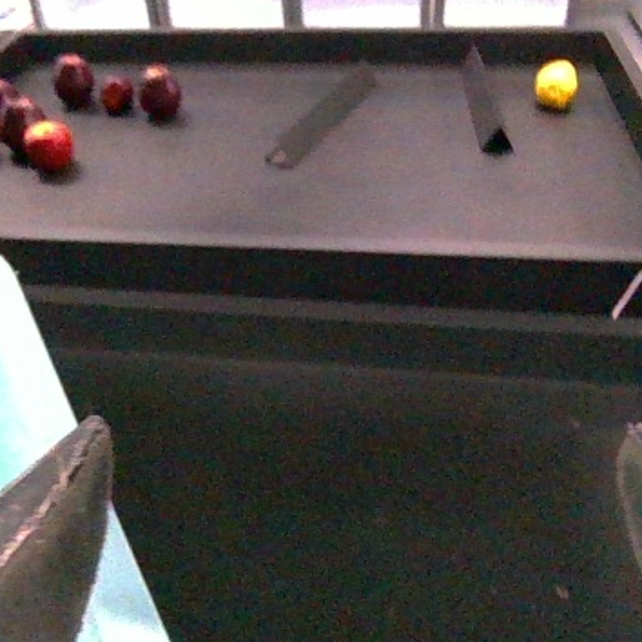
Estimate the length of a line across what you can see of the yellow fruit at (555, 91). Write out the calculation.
Actual span ~ 8.7 cm
Edge pixels: (555, 60), (555, 111)
Span in the image = 111 - 60 = 51 px
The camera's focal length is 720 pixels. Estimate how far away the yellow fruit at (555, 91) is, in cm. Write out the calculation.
Distance from the camera = focal length * actual span / span in the image = 720 * 8.7 / 51 = 122.8 cm
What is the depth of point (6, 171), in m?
1.128
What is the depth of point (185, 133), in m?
1.204
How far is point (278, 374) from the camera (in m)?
0.753
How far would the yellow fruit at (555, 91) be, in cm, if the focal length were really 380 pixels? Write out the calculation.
Distance from the camera = focal length * actual span / span in the image = 380 * 8.7 / 51 = 64.8 cm
